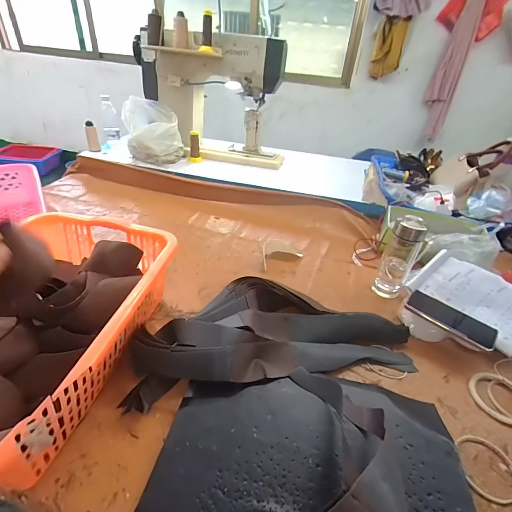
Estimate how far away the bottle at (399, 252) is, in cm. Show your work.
Edges: (416, 217), (385, 297)
Actual span ≈ 20.6 cm
Apparent span = √((416 − 385)² + (297 − 217)²) = 86 px
Focal length ≈ 300 px
Distance from the camera = focal length × actual span / apparent span = 300 × 20.6 / 86 = 71.9 cm
